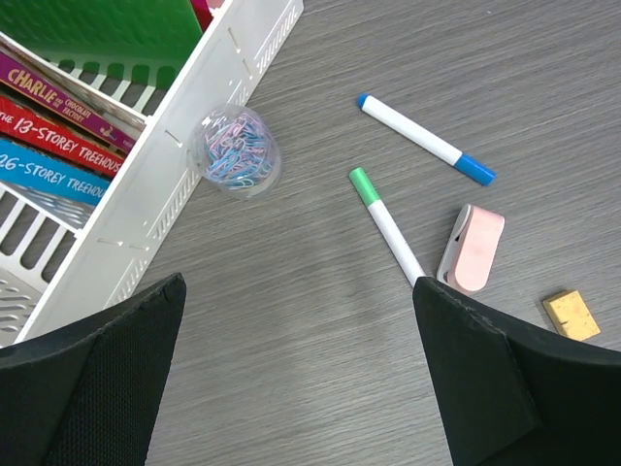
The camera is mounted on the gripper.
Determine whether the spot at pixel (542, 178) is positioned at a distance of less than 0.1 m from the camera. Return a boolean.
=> false
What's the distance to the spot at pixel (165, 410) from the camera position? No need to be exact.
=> 0.29 m
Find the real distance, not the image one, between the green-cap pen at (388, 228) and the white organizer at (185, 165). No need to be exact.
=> 0.16 m
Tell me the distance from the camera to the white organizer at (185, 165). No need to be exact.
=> 0.29 m
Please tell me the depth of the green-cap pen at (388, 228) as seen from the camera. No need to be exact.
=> 0.29 m
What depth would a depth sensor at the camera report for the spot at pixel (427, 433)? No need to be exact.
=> 0.28 m
